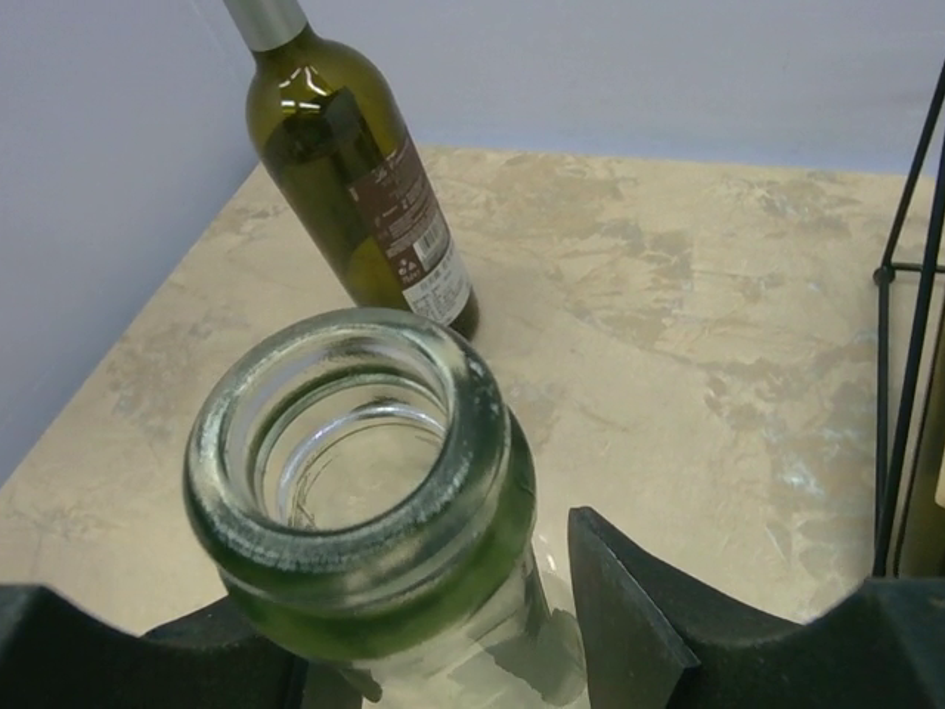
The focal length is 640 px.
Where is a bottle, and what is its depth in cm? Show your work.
Pixel: (328, 132)
Endpoints: (286, 196), (411, 140)
Apparent size = √((411 - 286)² + (196 - 140)²) = 137 px
True size ≈ 7.0 cm
Depth = focal length · true size / apparent size = 640 · 7.0 / 137 = 32.7 cm
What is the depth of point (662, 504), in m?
0.348
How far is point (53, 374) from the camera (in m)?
0.533
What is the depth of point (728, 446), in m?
0.356
